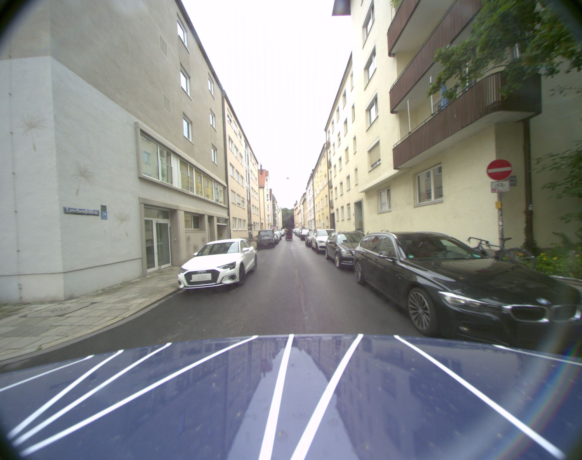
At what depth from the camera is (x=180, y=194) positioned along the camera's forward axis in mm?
10664

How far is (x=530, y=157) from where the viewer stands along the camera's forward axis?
563 cm

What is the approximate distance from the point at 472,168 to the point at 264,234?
18.7 meters

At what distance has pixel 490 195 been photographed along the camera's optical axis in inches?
238

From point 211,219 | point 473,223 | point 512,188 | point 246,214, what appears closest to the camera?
point 512,188

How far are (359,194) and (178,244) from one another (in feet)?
45.2

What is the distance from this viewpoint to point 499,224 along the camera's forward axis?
582 cm

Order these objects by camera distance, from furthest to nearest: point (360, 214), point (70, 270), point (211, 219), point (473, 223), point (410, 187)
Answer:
point (360, 214)
point (211, 219)
point (410, 187)
point (473, 223)
point (70, 270)

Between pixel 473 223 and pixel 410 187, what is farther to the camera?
pixel 410 187

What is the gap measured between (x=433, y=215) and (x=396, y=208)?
2.94 metres

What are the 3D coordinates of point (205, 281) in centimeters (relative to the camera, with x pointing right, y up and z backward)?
(-237, -134, -562)

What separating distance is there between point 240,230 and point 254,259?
15551 mm

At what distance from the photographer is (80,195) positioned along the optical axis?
224 inches

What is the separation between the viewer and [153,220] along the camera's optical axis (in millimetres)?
10257

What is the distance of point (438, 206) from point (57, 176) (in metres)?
12.1

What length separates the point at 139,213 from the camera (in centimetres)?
775

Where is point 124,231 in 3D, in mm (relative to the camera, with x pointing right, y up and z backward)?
(-5843, 38, -7126)

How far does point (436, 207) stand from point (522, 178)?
2660 millimetres

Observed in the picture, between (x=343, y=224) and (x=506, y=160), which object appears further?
(x=343, y=224)

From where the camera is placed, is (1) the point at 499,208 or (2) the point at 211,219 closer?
(1) the point at 499,208

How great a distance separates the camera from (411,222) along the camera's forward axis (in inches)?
394

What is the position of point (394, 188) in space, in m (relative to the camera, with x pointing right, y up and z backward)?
(5.75, 2.43, -11.47)

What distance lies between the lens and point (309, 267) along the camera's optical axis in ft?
30.0
